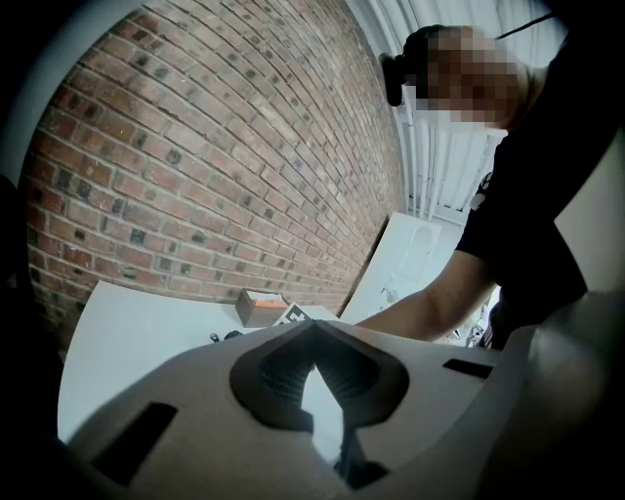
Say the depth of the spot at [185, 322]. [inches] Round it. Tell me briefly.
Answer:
Somewhere near 13 inches.
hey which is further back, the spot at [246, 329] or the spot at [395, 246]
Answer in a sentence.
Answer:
The spot at [395, 246] is further away.
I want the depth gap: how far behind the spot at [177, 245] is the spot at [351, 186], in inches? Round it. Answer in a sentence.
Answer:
It's 21 inches farther away.
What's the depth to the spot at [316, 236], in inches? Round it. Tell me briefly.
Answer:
Approximately 33 inches.
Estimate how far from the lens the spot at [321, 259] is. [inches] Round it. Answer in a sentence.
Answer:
It's roughly 37 inches from the lens.
